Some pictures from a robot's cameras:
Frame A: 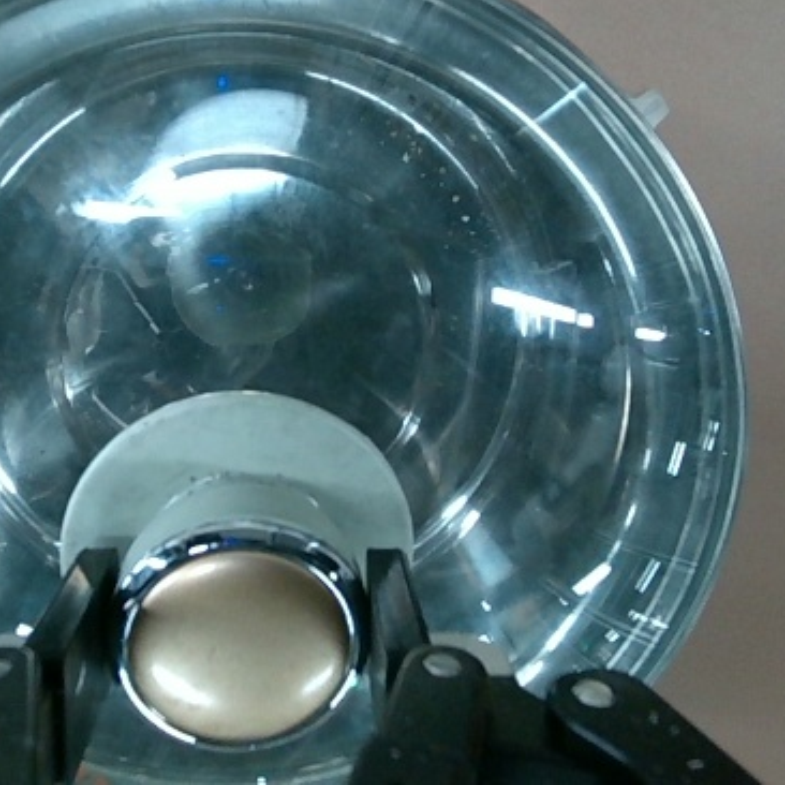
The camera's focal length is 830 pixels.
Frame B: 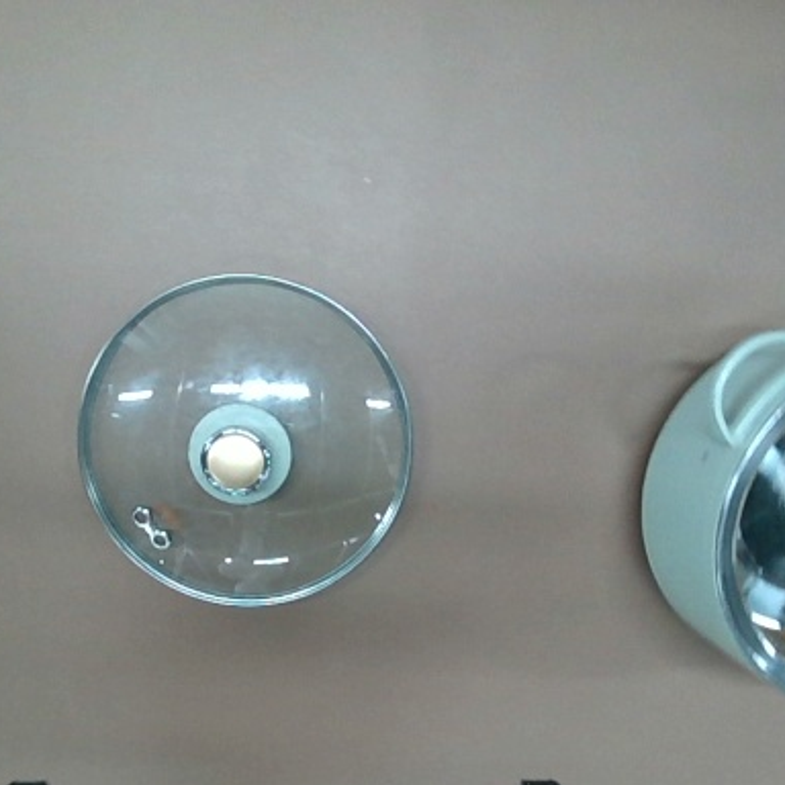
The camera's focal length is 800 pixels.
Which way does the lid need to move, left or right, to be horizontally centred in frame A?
right
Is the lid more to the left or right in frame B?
left
